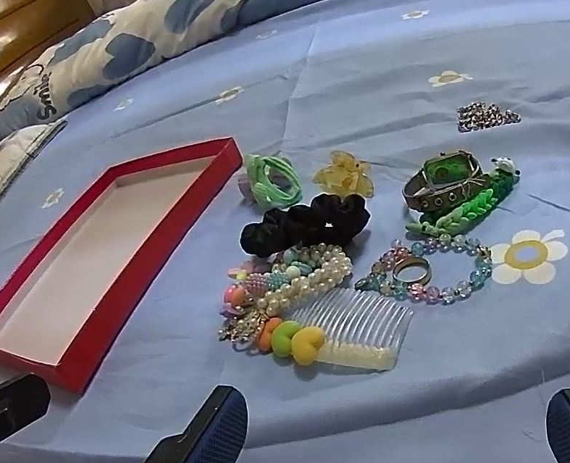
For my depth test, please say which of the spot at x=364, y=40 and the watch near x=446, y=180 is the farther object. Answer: The spot at x=364, y=40
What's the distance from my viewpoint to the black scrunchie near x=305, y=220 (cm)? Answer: 27.7 cm
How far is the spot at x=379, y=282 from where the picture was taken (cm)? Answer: 25.3 cm
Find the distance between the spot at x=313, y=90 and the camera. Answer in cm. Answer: 52.9 cm
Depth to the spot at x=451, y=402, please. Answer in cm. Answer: 17.2 cm
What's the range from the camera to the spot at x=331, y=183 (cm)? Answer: 33.2 cm
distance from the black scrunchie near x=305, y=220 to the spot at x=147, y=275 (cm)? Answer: 14.3 cm
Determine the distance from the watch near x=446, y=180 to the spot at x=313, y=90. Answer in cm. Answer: 27.8 cm
